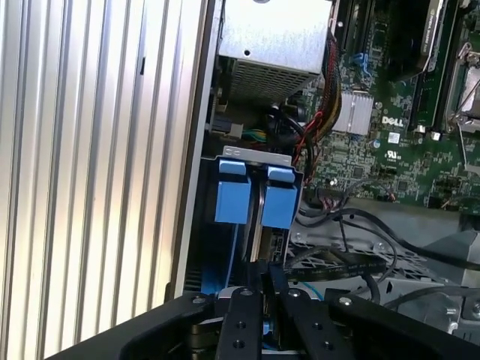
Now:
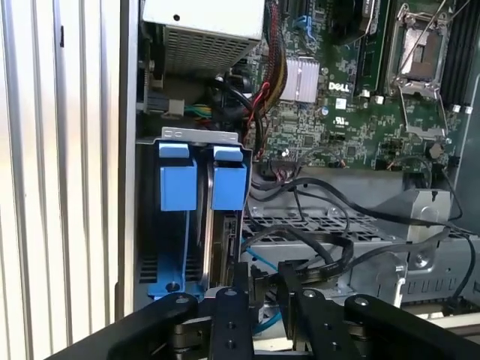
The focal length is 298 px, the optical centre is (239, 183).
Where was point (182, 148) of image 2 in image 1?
[240, 165]
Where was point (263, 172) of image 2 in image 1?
[310, 200]
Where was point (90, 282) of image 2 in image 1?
[137, 286]
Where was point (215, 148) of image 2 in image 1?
[270, 168]
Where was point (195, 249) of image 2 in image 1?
[239, 263]
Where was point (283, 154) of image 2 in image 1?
[331, 183]
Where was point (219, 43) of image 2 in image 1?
[281, 76]
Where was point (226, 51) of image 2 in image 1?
[286, 82]
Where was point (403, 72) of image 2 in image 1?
[463, 109]
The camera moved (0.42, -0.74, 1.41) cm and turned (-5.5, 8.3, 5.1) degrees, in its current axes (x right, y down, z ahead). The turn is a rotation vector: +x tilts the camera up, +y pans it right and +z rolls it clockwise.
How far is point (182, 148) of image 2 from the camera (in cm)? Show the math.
In image 1: (240, 165)
Lens distortion: small
Without the rotation = (240, 165) rotated by (5.5, -8.3, -5.1) degrees = (193, 138)
Shift in x = 193 − 182 = 11 px
Pixels from centre = 193 − 239 = -46 px
Depth = (focal length × move right − pixels from centre × move ahead) ÷ shift = (298 × 0.42 − (-46) × 1.41) ÷ 11 = (125.16 − (-64.86)) ÷ 11 = 190.02 ÷ 11 = 17.3 cm
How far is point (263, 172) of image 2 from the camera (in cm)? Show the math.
In image 1: (310, 200)
Lens distortion: small
Without the rotation = (310, 200) rotated by (5.5, -8.3, -5.1) degrees = (266, 167)
Shift in y = 167 − 172 = -5 px, too small to triangulate
Estimated depth ≈ 33.8 cm
